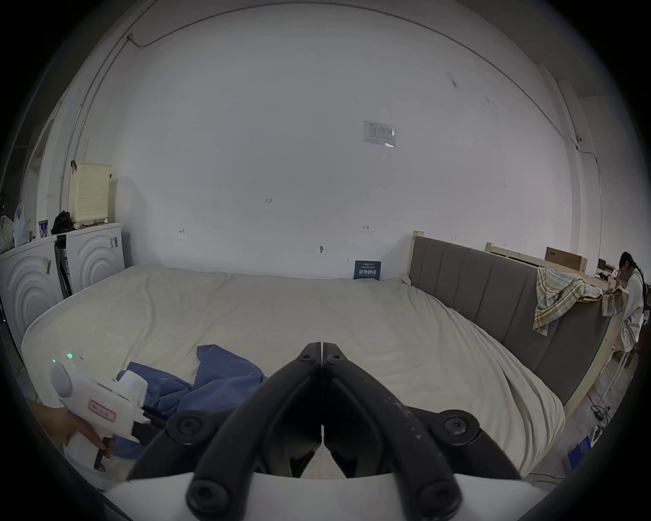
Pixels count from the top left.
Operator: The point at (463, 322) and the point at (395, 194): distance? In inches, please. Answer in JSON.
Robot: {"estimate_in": 34.4}
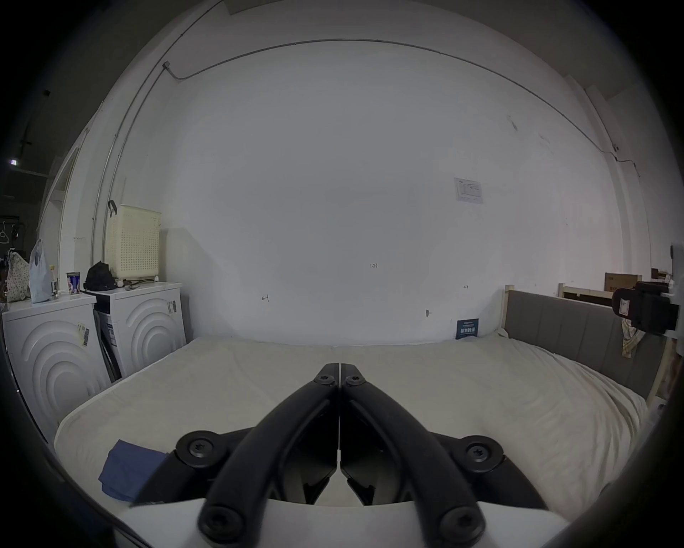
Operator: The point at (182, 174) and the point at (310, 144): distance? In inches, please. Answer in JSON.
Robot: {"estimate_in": 41.2}
